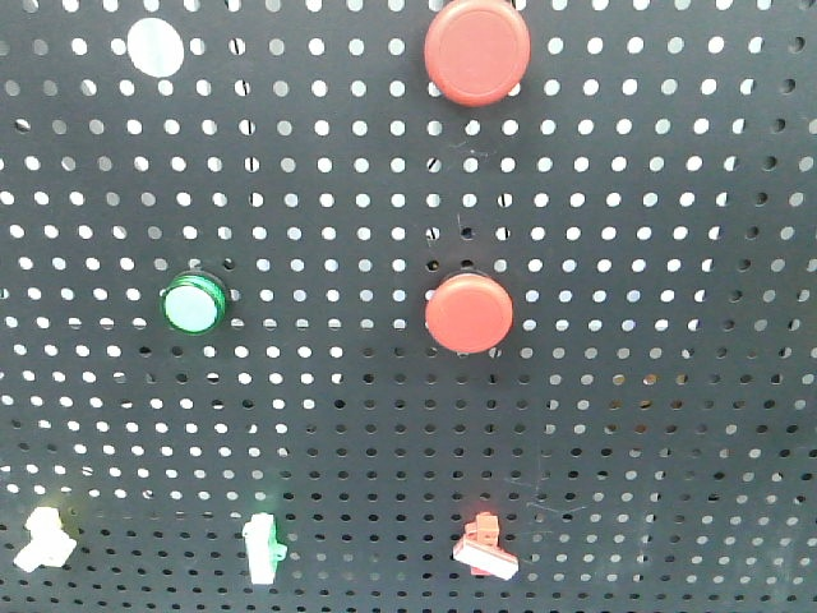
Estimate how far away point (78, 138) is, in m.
0.269
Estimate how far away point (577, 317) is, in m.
0.302
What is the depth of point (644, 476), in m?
0.349
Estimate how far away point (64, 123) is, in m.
0.265
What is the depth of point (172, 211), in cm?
28.2
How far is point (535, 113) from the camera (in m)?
0.261
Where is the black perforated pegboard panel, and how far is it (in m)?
(640, 429), 0.334 m
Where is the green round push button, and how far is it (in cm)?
(190, 303), 28.7 cm
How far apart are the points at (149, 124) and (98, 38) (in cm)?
3.6
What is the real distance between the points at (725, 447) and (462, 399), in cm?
14.6
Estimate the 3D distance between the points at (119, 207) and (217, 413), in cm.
11.5
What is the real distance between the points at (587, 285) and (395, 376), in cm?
10.5
